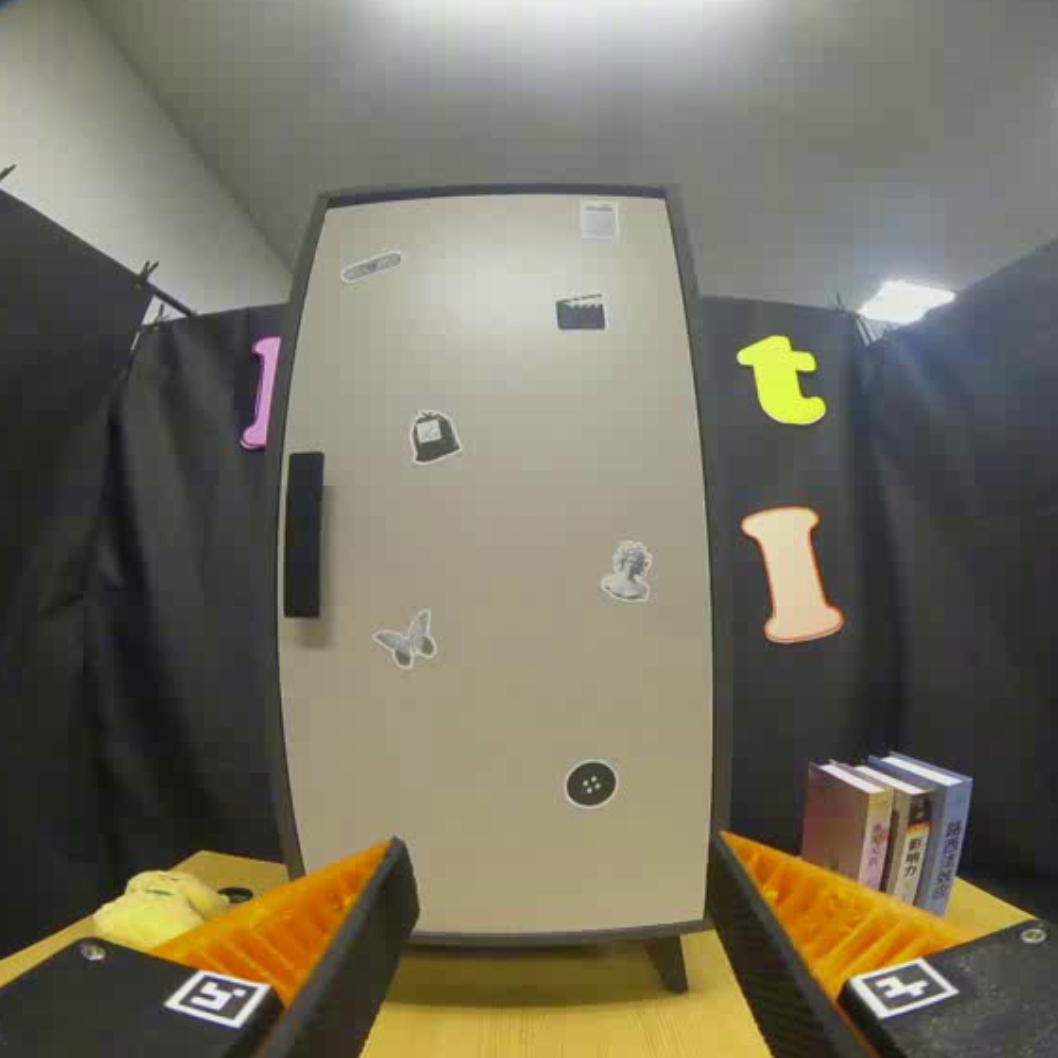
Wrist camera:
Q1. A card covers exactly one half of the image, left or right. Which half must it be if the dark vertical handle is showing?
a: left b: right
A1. b

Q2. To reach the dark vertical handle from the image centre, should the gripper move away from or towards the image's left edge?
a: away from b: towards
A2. b

